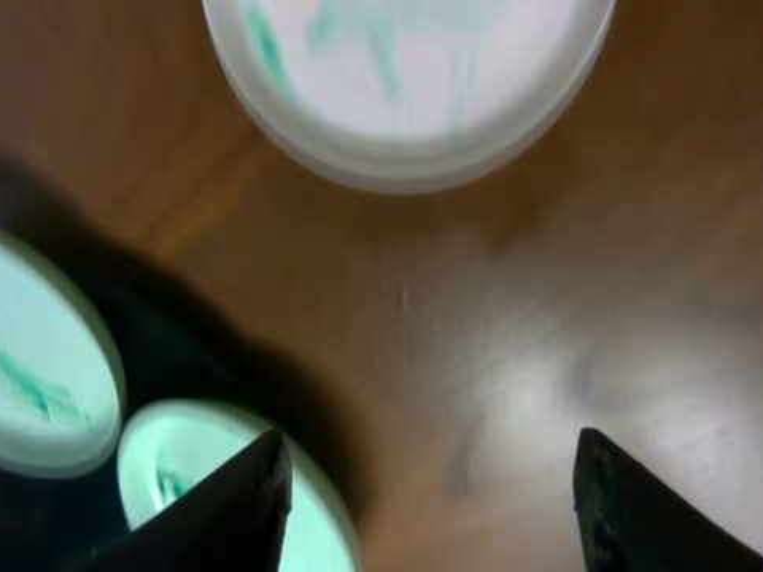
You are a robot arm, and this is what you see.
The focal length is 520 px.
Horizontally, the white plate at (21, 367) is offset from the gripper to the left.
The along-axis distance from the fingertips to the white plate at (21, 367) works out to eight inches.
